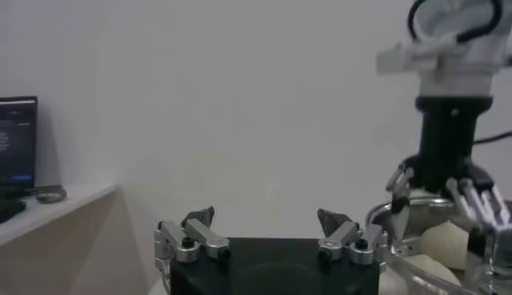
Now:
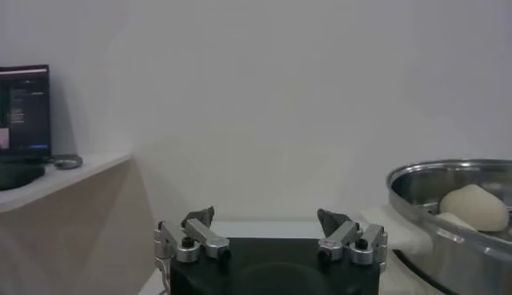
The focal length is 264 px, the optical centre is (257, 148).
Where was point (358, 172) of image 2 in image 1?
[342, 203]
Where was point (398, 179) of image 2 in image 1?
[377, 217]
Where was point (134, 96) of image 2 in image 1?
[123, 127]
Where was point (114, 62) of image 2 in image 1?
[103, 95]
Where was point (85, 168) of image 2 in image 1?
[69, 201]
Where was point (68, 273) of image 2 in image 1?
out of view
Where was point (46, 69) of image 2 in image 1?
[35, 100]
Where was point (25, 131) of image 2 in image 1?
[8, 161]
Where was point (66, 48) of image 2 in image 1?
[56, 80]
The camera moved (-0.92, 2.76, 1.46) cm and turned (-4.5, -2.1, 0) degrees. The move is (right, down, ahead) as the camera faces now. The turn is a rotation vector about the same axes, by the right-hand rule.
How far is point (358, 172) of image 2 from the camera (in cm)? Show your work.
Same point in image 1: (342, 203)
Lens distortion: small
Without the rotation = (342, 203) rotated by (4.5, 2.1, 0) degrees = (352, 182)
Shift in y = 182 - 172 = 10 px
Pixels from centre = 182 - 148 = 34 px
Depth = (focal length * move down - pixels from centre * move ahead) / shift = (264 * 2.76 - 34 * 1.46) / 10 = (728.64 - 49.64) / 10 = 679 / 10 = 67.9 cm
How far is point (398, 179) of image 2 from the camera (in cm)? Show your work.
Same point in image 1: (377, 217)
Lens distortion: small
Without the rotation = (377, 217) rotated by (4.5, 2.1, 0) degrees = (387, 196)
Shift in y = 196 - 179 = 17 px
Pixels from centre = 196 - 148 = 48 px
Depth = (focal length * move down - pixels from centre * move ahead) / shift = (264 * 2.76 - 48 * 1.46) / 17 = (728.64 - 70.08) / 17 = 658.56 / 17 = 38.7 cm
